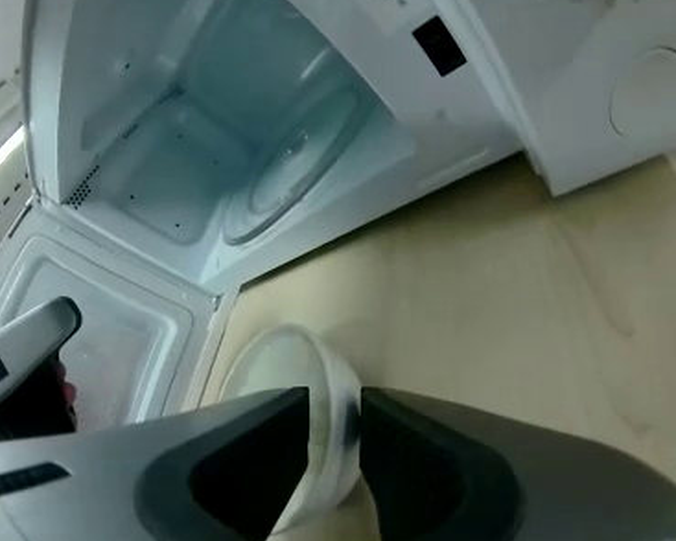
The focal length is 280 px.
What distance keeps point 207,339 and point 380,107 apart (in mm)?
300

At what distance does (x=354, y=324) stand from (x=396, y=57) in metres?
0.148

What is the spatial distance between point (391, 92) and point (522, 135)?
2.30 inches

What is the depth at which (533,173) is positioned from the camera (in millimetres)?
130

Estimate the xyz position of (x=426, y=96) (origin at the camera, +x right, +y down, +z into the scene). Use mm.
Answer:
(38, -74, 104)

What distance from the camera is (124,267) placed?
0.836 ft

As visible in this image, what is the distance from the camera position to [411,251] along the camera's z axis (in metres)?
0.172

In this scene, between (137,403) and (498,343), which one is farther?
(137,403)

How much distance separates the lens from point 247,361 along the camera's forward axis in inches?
6.07

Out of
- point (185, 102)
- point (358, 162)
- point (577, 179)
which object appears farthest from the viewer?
point (185, 102)

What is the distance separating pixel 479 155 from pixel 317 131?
192 mm

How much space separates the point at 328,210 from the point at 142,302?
0.234 meters

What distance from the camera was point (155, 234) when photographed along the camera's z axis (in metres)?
0.284

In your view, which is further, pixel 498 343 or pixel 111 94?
pixel 111 94

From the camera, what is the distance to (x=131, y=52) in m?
0.208

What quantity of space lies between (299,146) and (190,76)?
22.0cm

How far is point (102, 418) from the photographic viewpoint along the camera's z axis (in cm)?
21.5

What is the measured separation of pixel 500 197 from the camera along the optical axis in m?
0.140

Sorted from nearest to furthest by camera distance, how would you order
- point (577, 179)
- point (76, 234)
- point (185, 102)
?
point (577, 179) < point (76, 234) < point (185, 102)

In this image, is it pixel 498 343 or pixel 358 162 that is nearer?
pixel 498 343

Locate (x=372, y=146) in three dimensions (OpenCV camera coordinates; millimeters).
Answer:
(23, -79, 167)

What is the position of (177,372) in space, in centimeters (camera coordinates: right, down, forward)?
(-17.6, 11.5, 27.7)

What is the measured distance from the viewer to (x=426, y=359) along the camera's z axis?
0.134m
